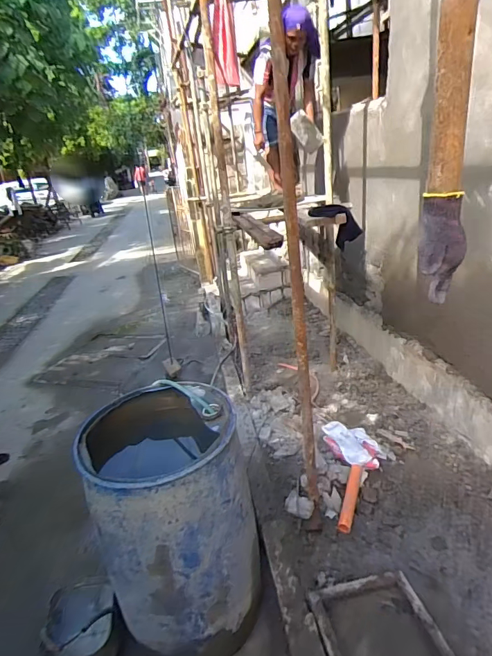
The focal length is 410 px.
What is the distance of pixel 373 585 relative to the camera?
158.8cm

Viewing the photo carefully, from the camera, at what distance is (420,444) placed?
7.024 ft

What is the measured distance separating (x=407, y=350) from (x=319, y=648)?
155.7cm

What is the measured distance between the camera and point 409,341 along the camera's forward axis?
2424 millimetres

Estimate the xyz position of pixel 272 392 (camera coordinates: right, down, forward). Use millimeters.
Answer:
(172, 399, 2649)

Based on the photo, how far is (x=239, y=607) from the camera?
1447 millimetres

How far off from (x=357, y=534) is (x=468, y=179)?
157.0 cm

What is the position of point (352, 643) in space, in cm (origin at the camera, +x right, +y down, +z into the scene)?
(34.4, 100.5, 141.0)

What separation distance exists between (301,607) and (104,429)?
920 mm

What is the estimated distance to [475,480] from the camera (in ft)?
6.284

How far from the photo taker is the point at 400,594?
154.5 centimetres

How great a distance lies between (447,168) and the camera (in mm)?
587

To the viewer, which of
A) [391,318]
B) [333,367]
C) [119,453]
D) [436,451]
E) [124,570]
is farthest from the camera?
[333,367]

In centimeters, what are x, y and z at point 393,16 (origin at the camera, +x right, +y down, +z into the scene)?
(75.1, -158.6, 193.8)

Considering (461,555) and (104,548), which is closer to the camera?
(104,548)

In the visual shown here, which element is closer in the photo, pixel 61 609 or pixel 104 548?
pixel 104 548

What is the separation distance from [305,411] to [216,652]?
0.860 m

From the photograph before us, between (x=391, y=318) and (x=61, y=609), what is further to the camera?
(x=391, y=318)

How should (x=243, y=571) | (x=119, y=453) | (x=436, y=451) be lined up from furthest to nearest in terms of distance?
(x=436, y=451), (x=119, y=453), (x=243, y=571)

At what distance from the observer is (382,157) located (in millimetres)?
2267

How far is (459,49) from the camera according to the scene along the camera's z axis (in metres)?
0.520

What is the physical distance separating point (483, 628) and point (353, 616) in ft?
1.370

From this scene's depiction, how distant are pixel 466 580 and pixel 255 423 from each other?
1.184 meters
